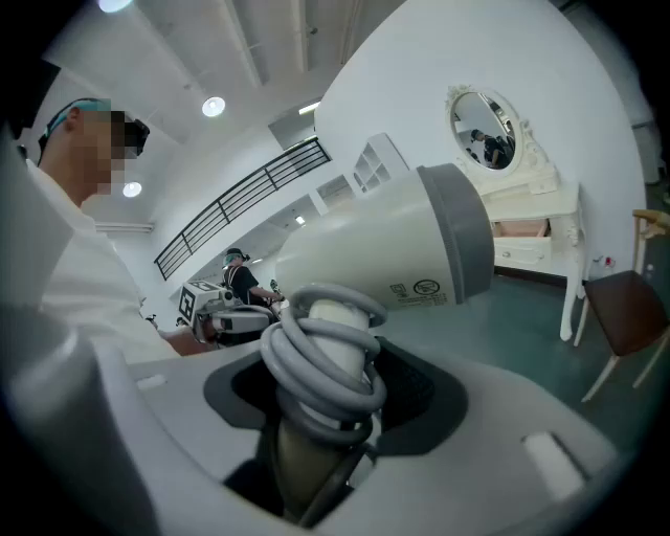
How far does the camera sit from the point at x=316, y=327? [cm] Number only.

7.1

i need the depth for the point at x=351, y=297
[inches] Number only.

3.2

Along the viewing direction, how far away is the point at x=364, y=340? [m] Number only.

0.071

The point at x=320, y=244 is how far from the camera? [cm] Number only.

9.2

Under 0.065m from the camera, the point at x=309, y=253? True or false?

false

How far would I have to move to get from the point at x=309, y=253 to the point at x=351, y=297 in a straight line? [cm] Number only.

3.7

